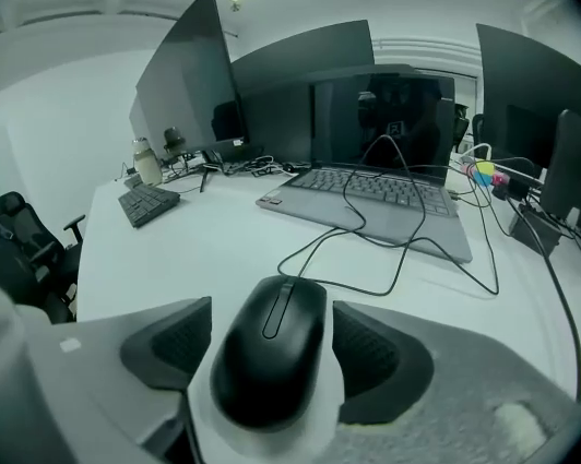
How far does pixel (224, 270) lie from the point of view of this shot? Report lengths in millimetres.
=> 169 mm
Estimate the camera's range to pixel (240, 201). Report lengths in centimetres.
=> 31.0 cm
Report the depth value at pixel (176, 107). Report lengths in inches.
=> 12.9 in
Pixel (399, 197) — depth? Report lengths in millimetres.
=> 246 mm
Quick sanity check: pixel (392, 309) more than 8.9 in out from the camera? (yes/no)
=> no
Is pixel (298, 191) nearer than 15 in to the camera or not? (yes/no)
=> yes
